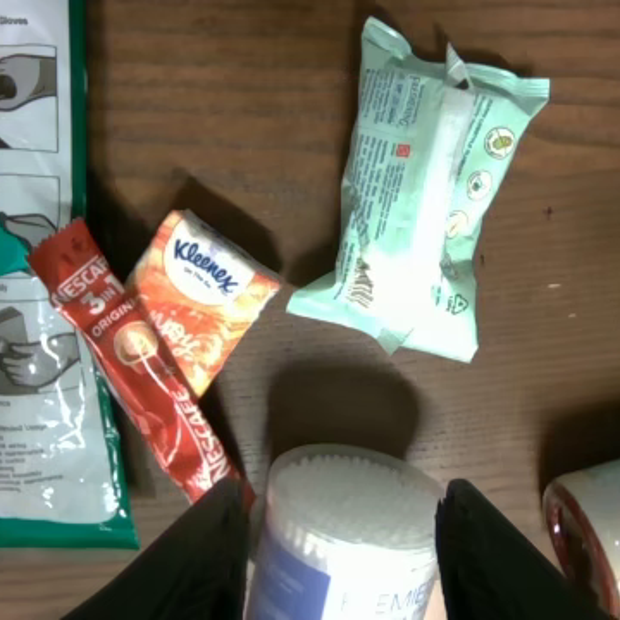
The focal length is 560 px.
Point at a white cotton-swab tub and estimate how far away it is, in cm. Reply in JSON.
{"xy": [347, 557], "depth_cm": 20.4}
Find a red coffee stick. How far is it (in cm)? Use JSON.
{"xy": [90, 300], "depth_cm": 20.5}
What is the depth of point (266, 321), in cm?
26.2
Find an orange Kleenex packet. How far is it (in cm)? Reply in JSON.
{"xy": [205, 290], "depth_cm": 22.5}
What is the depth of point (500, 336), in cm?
27.3
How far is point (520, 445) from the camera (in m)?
0.28
